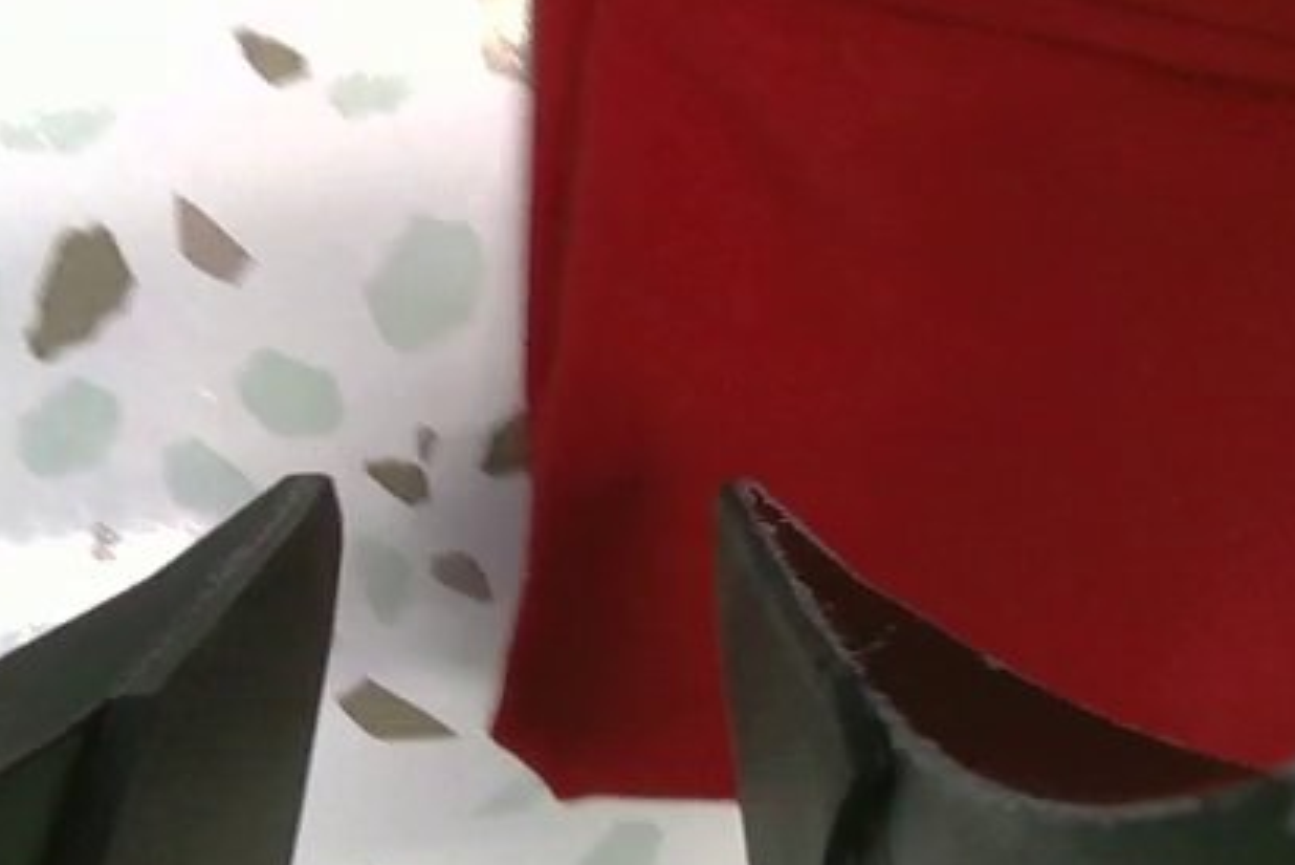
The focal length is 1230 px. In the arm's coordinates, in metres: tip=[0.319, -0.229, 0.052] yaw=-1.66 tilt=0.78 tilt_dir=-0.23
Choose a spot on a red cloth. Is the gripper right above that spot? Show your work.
Red cloth: at (1054, 136)
Going straight down, the gripper lands at: (497, 448)
Error right in the image ≈ 0.080 m
Error up in the image ≈ 0.047 m
Image right, in the arm's axes = (cos(yaw), sin(yaw)) = (cos(-1.66), sin(-1.66)) = (-0.089, -0.996)
Image up, in the arm's axes = (-sin(yaw), cos(yaw)) = (0.996, -0.089)
Move = error right × image right + error up × image up = 0.080 × (-0.089, -0.996) + 0.047 × (0.996, -0.089) = (0.040, -0.084) m
New position = tip + move = (0.319, -0.229) + (0.040, -0.084) = (0.359, -0.313) m
Length of the move = √(0.040² + (-0.084)²) = 0.093 m
Lined up (within 0.02 m)? 0.093 ≥ 0.02, so no
